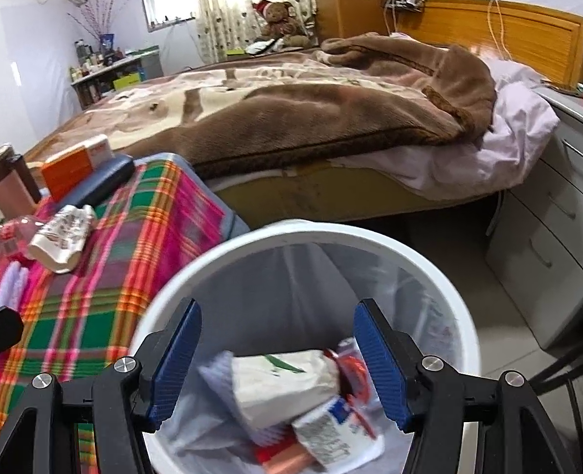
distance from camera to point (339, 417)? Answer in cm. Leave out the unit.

20.8

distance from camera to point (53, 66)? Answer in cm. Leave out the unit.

152.2

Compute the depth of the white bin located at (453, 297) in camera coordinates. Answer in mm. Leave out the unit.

191

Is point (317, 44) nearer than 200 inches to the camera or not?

yes

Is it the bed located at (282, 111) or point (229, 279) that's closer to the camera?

point (229, 279)

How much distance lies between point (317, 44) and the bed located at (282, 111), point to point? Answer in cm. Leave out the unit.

222.6

